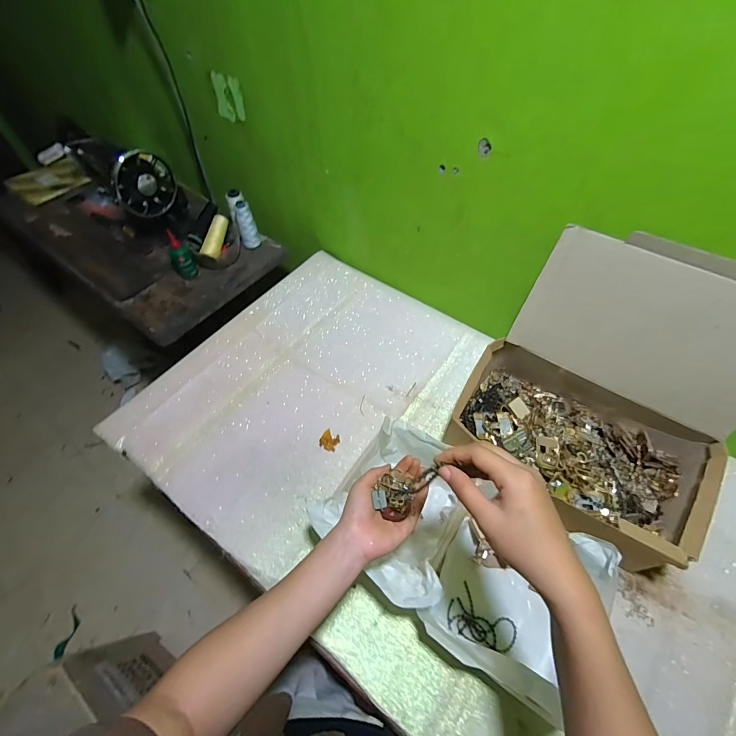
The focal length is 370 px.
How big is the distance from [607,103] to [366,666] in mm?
731

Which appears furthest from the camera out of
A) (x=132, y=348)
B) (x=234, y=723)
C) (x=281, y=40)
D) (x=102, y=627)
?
(x=132, y=348)

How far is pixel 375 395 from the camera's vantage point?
68.5 cm

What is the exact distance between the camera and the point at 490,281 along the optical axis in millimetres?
660

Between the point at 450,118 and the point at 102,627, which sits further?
the point at 102,627

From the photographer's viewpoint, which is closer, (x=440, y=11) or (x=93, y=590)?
(x=440, y=11)

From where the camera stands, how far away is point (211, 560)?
1.169 meters

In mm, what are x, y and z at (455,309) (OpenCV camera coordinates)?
(183, -120, 769)

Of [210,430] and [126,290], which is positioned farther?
[126,290]

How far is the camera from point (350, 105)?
0.615 metres

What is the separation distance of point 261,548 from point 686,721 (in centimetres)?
55.8

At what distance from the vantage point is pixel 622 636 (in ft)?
1.545

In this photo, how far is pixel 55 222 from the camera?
3.251 feet

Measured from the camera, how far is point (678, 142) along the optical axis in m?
0.409

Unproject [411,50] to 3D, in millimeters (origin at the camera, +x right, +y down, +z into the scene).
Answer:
(58, -428, 505)

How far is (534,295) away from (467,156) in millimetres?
230

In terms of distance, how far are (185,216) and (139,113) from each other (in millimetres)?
317

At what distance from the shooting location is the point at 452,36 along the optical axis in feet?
1.523

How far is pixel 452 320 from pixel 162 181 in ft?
2.312

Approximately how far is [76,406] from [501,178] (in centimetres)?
166.0

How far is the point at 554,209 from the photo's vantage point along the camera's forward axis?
1.710 feet

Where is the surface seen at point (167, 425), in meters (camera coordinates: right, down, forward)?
(-0.361, 0.105, 0.654)

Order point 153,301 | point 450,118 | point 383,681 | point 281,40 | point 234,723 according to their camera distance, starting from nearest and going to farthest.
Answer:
point 234,723 < point 383,681 < point 450,118 < point 281,40 < point 153,301
